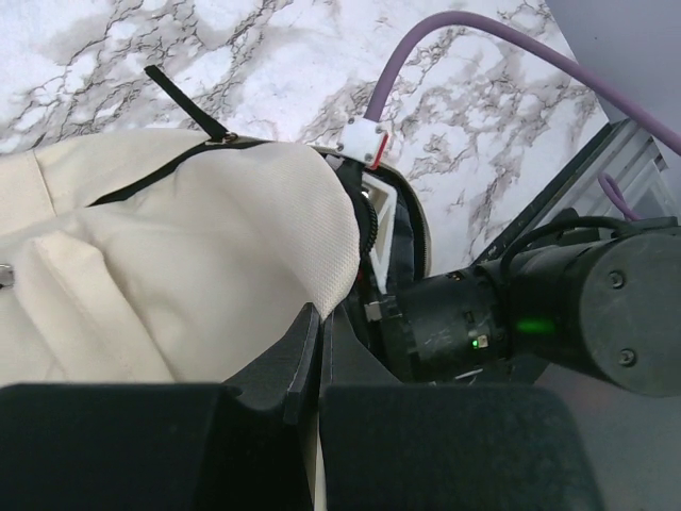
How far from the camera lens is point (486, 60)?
478mm

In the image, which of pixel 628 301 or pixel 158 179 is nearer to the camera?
pixel 628 301

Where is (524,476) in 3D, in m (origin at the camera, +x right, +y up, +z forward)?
(0.013, -0.015, 0.029)

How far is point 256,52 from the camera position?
0.363 metres

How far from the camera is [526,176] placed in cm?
48.9

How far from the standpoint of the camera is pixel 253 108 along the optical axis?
0.358 meters

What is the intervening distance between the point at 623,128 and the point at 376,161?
0.552 meters

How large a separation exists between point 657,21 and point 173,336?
63.3 cm

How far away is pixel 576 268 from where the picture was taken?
0.497 feet

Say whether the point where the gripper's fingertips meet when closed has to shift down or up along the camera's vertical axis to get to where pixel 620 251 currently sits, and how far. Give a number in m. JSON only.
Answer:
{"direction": "up", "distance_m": 0.022}

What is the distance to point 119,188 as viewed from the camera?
0.293m

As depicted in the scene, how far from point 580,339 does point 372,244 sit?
3.58 inches

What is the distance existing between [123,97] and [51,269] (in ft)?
0.486

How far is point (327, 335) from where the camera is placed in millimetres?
110

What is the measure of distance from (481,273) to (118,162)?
261mm

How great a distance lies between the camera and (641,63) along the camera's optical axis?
534 mm

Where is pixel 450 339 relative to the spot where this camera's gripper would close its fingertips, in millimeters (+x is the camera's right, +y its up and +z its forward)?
(58, -19, 53)

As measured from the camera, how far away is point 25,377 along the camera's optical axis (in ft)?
0.837

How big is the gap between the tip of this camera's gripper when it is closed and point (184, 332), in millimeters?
124

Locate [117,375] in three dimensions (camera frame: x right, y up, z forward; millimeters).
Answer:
(-135, -68, 247)

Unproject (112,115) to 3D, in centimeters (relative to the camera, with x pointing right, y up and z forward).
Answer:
(-17.5, 10.9, 31.1)

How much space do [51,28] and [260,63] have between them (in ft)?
0.501

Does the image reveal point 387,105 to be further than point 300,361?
Yes

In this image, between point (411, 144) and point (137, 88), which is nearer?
point (137, 88)

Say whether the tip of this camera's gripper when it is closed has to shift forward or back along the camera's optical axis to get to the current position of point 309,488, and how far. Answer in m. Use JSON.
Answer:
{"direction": "back", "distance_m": 0.073}

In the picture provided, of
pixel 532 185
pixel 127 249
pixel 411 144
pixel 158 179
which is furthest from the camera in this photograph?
pixel 532 185

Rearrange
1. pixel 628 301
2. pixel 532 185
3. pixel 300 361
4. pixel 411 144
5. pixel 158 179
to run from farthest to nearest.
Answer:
pixel 532 185 > pixel 411 144 > pixel 158 179 > pixel 628 301 > pixel 300 361
